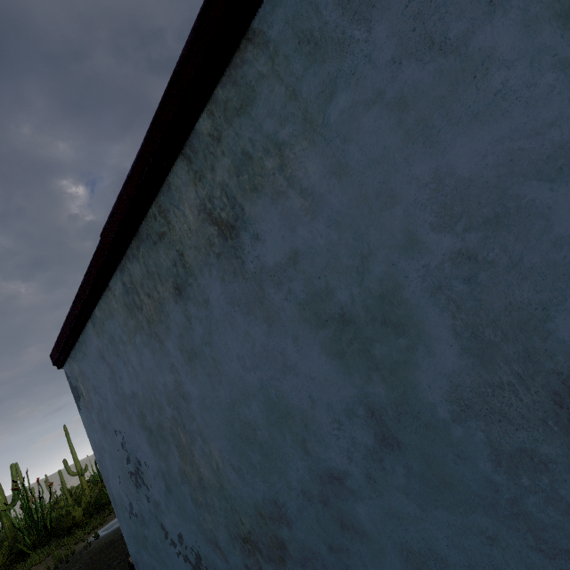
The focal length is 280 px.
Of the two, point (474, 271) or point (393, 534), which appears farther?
point (393, 534)

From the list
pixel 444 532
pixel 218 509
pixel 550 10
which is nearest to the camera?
pixel 550 10

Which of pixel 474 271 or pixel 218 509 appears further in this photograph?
pixel 218 509

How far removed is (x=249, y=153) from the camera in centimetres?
152

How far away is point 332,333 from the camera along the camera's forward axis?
1388 mm

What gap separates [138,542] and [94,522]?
63.0 ft

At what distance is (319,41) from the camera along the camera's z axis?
1.21 m

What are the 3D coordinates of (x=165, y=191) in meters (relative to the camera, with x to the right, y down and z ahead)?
(-0.86, -0.67, 2.04)

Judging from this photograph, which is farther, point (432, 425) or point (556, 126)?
point (432, 425)

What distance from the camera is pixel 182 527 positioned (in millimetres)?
2709

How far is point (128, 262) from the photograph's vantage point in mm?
2535

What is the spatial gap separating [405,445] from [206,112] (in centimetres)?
203

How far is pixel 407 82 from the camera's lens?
3.40ft

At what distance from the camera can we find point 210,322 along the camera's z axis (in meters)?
1.96

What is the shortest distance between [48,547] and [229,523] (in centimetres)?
2689

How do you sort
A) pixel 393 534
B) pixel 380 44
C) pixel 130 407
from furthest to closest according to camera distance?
pixel 130 407
pixel 393 534
pixel 380 44

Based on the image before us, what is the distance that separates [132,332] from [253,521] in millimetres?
1864

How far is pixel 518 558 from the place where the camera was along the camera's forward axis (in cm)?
106

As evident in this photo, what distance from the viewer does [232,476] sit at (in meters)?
2.08

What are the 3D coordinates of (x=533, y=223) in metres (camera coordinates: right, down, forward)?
(0.78, -0.19, 0.89)

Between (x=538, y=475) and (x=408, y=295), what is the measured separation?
0.74 metres

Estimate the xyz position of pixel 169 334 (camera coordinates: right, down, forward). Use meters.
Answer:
(-0.93, 0.40, 2.30)

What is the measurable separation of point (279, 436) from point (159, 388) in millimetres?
1361
